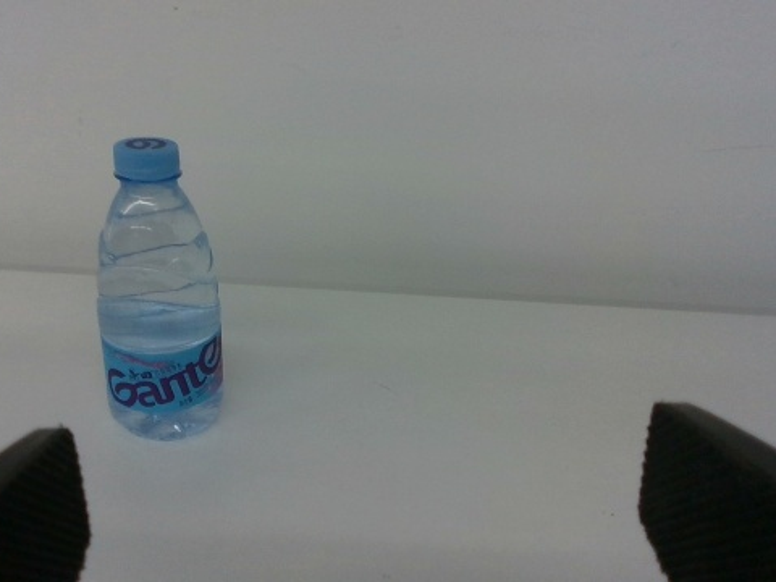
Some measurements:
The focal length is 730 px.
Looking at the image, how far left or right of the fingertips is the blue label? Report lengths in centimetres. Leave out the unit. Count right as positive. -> -10.5
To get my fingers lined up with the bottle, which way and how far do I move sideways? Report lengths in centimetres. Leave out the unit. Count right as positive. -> -10.3
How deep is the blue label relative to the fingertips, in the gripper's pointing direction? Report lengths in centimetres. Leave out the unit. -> 26.6
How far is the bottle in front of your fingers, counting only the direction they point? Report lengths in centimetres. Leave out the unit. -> 26.8
